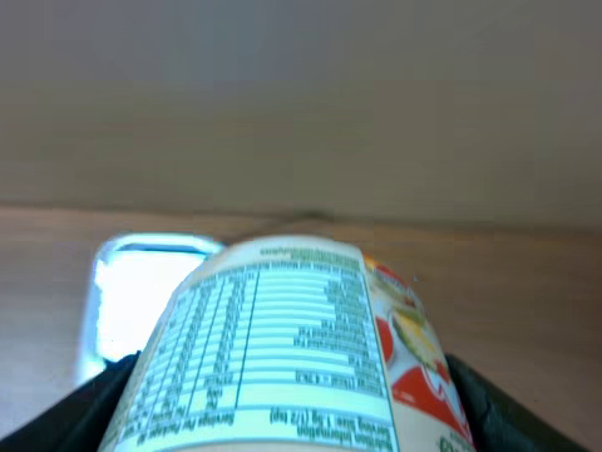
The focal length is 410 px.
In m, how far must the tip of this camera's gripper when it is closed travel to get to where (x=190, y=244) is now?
0.21

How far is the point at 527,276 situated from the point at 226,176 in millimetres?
292

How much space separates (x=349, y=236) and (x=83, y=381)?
0.864 ft

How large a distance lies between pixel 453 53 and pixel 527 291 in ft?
0.75

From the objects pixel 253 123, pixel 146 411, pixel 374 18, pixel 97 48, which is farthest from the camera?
pixel 253 123

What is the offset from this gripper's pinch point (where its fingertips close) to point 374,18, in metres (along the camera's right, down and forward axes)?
(0.046, -0.158, 0.147)

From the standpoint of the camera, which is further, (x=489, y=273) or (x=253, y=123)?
(x=489, y=273)

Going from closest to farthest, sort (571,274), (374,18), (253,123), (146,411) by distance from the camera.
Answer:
(146,411), (374,18), (253,123), (571,274)

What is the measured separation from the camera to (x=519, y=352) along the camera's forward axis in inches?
13.32

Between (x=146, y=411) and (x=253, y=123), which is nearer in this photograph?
(x=146, y=411)

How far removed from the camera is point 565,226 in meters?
0.40

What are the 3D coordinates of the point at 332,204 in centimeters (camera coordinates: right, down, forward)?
(3.1, -2.1, 39.5)

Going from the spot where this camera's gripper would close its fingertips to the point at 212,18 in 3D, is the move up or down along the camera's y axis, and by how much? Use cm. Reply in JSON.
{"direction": "up", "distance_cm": 16.2}

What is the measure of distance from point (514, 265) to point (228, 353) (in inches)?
15.11

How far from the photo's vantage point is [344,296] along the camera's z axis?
3.07 inches

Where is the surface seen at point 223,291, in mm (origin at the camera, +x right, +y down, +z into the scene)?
(-15, 13, 81)

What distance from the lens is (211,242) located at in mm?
299

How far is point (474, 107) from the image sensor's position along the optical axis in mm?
292

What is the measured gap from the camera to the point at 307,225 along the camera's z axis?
1.345 feet

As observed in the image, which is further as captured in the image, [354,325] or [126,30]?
[126,30]

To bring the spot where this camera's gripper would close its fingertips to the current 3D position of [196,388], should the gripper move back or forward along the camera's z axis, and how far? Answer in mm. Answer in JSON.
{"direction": "back", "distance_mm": 34}

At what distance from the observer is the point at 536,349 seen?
1.115 ft

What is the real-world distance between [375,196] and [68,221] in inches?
12.36

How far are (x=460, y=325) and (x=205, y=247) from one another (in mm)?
225

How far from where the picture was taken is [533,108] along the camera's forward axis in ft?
0.95

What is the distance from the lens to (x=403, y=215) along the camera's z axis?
404 mm

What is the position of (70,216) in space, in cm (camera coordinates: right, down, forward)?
(-24.1, -1.0, 41.8)
